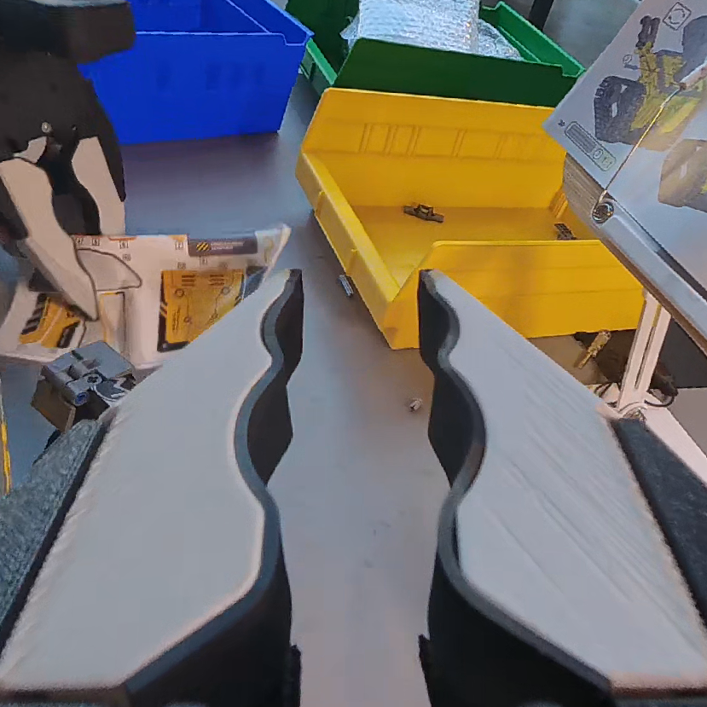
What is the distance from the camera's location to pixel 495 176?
0.65 metres

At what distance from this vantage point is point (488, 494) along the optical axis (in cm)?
8.3

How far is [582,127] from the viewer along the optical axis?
395 millimetres

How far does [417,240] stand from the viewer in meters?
0.60

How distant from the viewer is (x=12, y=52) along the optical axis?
1.200 feet

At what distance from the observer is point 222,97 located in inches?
24.54

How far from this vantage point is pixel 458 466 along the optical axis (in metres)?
0.10
